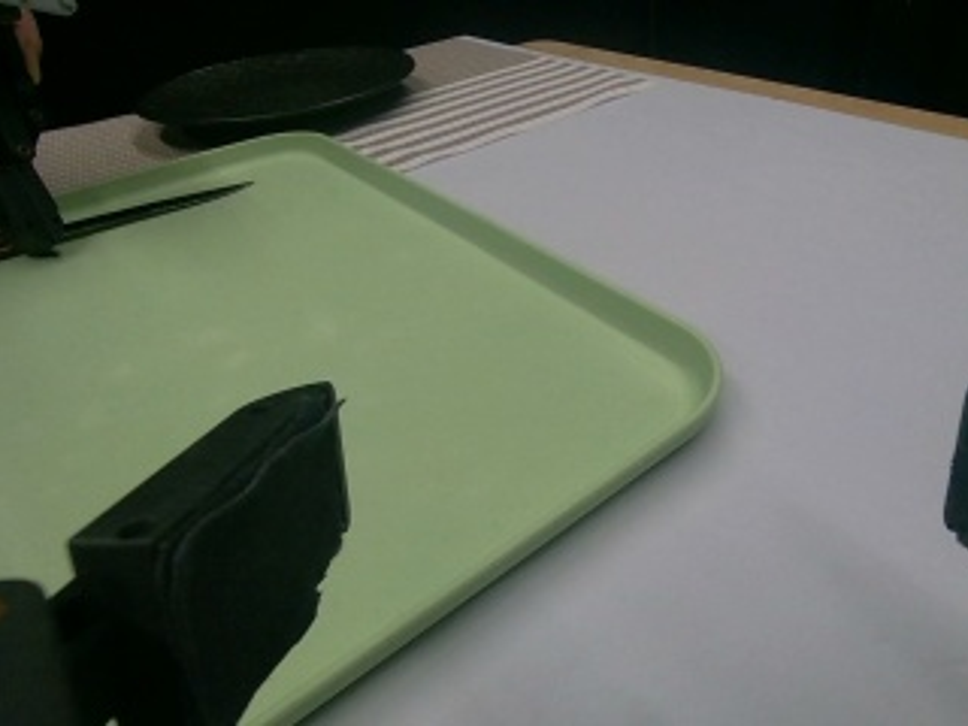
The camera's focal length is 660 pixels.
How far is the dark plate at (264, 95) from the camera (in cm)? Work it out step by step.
Real size ≈ 19.8 cm
Edges: (140, 112), (407, 74)
Apparent size = √((407 − 140)² + (112 − 74)²) = 270 px
Depth = focal length × real size / apparent size = 660 × 19.8 / 270 = 48.4 cm
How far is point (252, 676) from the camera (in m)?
0.066
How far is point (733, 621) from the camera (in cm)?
15.3
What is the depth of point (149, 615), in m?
0.055
